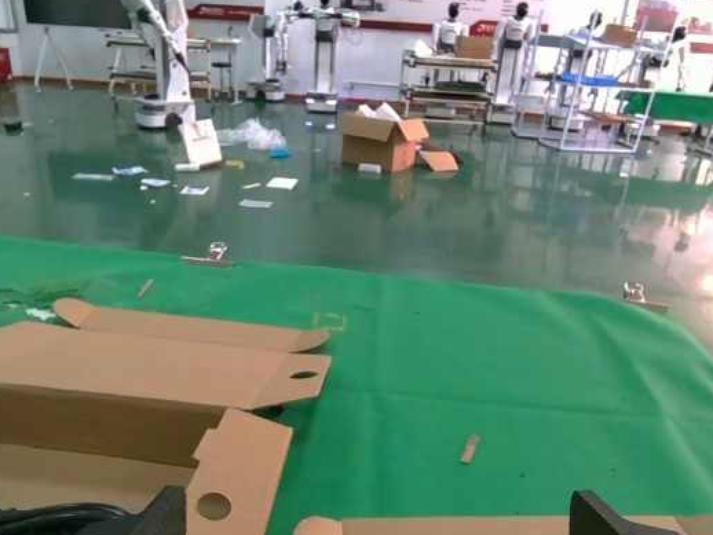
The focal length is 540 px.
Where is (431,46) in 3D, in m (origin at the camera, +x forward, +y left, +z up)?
(5.431, -0.751, 2.225)

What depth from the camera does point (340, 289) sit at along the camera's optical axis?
0.701 metres

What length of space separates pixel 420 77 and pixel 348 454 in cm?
548.1

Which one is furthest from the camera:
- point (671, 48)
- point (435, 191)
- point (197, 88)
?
point (197, 88)

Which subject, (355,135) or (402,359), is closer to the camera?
(402,359)

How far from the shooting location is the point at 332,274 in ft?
2.440

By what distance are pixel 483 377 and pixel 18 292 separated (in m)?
0.543

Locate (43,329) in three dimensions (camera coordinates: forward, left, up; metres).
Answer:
(0.535, 0.317, -0.063)

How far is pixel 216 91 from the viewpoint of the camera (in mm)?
5690

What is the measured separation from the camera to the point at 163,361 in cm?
49.2

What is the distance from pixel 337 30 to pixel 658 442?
5537mm

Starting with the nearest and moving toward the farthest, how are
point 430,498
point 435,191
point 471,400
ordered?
point 430,498, point 471,400, point 435,191

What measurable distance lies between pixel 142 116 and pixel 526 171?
3259mm

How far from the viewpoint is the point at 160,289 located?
67.0 centimetres

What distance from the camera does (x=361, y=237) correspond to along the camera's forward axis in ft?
9.613

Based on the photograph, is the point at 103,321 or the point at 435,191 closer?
the point at 103,321

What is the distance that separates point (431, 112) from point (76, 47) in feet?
12.355

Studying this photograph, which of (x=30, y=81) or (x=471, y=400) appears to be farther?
(x=30, y=81)

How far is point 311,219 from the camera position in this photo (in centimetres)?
311.0

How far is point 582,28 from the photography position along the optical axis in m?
4.997

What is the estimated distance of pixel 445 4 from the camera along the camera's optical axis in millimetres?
5364

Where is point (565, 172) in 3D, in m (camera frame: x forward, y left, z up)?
(4.331, -1.663, 0.757)

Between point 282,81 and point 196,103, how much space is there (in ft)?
3.085
